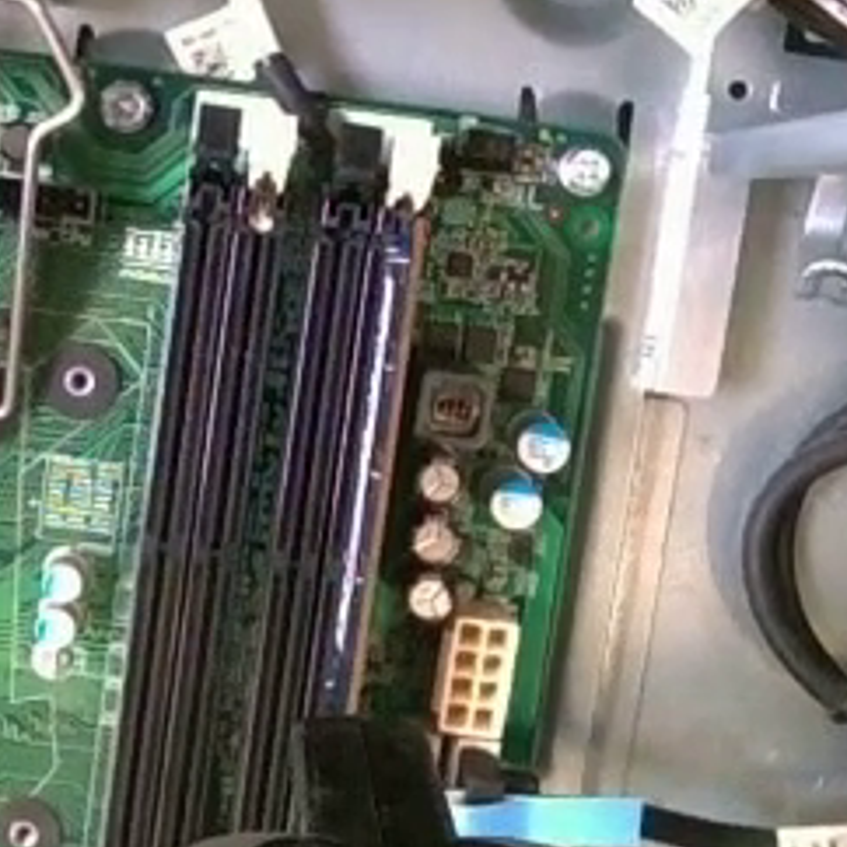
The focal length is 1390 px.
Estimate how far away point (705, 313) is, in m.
0.224
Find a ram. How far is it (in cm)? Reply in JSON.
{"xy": [379, 460], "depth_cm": 19.7}
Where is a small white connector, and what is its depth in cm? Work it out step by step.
Position in the image: (474, 680)
Edge pixels: (466, 743), (485, 604)
Size in the image = √((485 - 466)² + (743 - 604)²) = 140 px
Real size ≈ 2.2 cm
Depth = focal length × real size / size in the image = 1390 × 2.2 / 140 = 21.8 cm
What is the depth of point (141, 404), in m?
0.220
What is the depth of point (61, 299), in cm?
21.8
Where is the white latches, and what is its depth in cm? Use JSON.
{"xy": [271, 141], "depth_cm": 19.8}
